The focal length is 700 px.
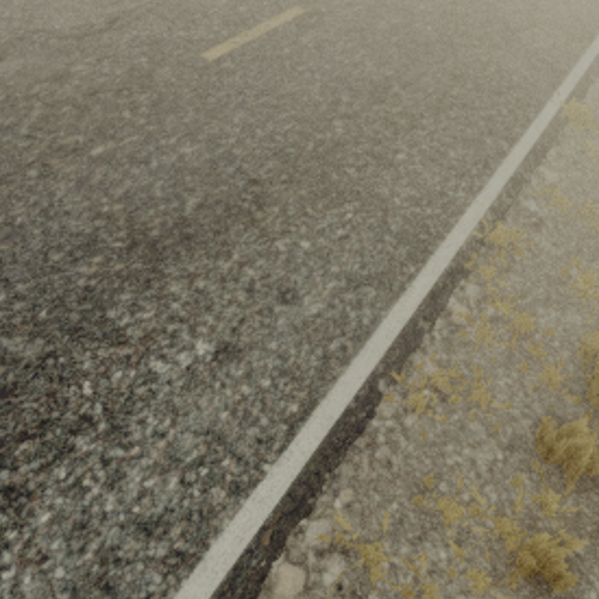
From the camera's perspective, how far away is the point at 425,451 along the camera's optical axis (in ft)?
18.3

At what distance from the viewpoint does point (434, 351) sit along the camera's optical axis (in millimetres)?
6197

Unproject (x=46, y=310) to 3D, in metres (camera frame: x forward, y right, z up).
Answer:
(5.25, -1.91, -0.05)

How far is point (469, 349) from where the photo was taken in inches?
250

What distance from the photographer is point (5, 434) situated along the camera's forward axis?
4.61 meters

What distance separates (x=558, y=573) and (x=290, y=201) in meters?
3.73

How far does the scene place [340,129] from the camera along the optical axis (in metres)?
7.73

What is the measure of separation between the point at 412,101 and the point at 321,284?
11.6 ft

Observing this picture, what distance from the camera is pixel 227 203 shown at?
6489 mm

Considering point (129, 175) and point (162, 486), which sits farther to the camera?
point (129, 175)

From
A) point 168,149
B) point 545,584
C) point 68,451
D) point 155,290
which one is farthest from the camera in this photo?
point 168,149

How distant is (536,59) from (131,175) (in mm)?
6869

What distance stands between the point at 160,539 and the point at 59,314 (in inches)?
71.3

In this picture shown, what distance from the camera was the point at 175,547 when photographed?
450 cm

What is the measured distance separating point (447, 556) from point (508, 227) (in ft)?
12.4

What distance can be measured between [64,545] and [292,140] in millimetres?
4592

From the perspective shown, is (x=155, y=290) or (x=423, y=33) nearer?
(x=155, y=290)

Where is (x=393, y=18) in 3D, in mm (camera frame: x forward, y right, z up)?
(9919, 1385, 4212)

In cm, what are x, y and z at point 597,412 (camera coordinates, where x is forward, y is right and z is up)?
(623, 253, -91)

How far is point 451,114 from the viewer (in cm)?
856

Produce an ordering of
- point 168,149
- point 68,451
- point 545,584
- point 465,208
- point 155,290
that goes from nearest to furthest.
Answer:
point 68,451 < point 545,584 < point 155,290 < point 168,149 < point 465,208

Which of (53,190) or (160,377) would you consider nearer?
(160,377)

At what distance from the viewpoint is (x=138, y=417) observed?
16.2 feet
